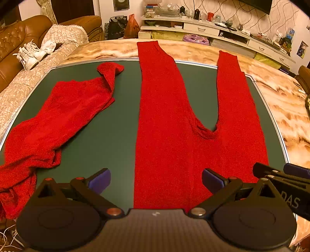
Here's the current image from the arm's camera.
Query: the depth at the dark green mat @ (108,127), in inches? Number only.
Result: 12.3
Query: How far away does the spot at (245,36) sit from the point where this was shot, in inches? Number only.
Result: 53.1
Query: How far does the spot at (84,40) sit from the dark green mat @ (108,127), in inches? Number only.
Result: 49.3
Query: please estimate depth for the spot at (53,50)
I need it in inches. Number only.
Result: 33.8
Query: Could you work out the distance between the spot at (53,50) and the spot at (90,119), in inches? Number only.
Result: 45.8
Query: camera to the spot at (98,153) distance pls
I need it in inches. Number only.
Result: 10.9
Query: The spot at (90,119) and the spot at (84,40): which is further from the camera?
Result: spot at (84,40)
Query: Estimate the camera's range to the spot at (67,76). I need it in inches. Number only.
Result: 17.4
